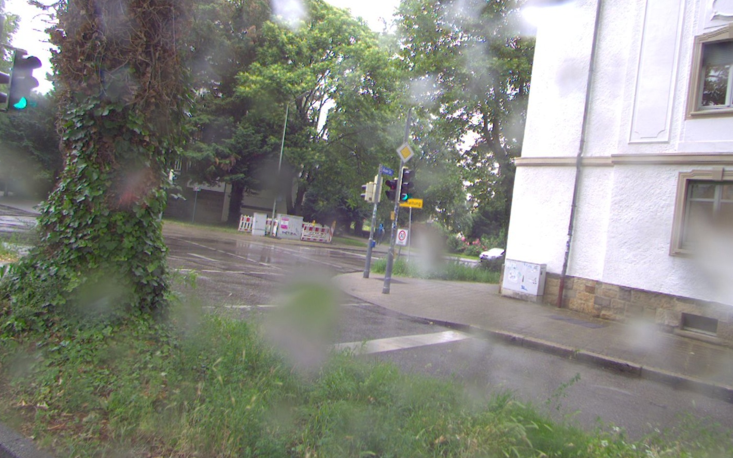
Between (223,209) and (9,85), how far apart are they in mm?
42863

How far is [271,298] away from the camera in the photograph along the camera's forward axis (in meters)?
9.86

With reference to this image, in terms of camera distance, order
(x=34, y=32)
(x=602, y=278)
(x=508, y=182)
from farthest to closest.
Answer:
1. (x=508, y=182)
2. (x=602, y=278)
3. (x=34, y=32)

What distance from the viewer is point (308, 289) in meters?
12.1

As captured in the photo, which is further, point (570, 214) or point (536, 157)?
point (536, 157)

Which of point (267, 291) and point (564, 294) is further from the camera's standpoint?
point (564, 294)

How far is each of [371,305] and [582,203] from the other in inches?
249

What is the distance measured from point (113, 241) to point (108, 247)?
7cm

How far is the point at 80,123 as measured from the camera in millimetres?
32034

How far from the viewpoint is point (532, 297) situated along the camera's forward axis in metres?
13.5

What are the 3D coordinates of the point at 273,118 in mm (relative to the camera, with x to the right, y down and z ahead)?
(-5967, -6859, 33314)

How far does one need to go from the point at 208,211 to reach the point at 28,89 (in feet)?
141

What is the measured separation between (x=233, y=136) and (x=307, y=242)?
8.13 meters

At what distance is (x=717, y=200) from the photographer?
1066cm

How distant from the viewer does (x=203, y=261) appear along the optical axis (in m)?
14.2

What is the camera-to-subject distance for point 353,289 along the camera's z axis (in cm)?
1320

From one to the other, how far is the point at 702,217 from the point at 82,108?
32926 millimetres

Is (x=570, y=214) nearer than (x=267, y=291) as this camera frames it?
No

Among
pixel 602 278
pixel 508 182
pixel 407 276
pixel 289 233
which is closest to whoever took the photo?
pixel 602 278

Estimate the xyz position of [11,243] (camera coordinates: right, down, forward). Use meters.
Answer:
(-6.57, 0.25, 9.88)

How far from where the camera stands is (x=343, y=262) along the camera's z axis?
22.2 m

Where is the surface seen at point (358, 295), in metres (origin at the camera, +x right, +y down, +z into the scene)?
(-0.18, 1.56, 12.48)

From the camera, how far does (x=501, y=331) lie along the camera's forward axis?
9156mm
